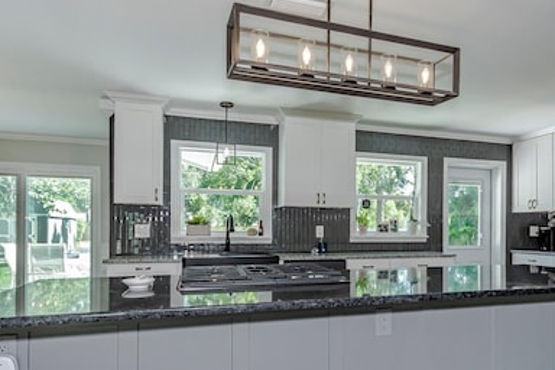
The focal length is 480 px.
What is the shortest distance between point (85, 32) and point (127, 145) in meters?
1.55

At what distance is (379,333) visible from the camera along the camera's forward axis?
6.68 feet

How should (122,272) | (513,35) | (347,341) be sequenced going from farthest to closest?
(122,272), (513,35), (347,341)

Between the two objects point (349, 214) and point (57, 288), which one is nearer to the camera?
point (57, 288)

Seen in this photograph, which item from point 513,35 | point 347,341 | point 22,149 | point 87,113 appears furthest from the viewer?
point 22,149

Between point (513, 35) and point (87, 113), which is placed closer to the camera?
point (513, 35)

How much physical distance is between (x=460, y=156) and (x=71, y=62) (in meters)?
4.22

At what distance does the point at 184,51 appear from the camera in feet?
11.1

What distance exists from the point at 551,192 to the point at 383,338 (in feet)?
13.7

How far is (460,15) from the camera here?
265cm

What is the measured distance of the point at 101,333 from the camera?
1788mm

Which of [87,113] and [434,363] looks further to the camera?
[87,113]

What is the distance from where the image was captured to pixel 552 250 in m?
5.48

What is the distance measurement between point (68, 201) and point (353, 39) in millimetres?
4823

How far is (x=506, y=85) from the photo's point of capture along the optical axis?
382cm

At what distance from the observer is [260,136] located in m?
5.19

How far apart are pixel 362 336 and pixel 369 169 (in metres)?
3.68

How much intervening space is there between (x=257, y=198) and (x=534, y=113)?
2.97 metres

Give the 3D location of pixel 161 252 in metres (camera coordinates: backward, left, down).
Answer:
(-4.96, 1.14, 0.68)

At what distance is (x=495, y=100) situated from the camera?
425 cm

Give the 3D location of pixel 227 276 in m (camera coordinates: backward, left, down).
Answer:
(-2.28, 0.23, 0.43)

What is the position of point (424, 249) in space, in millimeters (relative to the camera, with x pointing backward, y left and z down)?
(-5543, -1751, 767)

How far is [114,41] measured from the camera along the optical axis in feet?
10.7
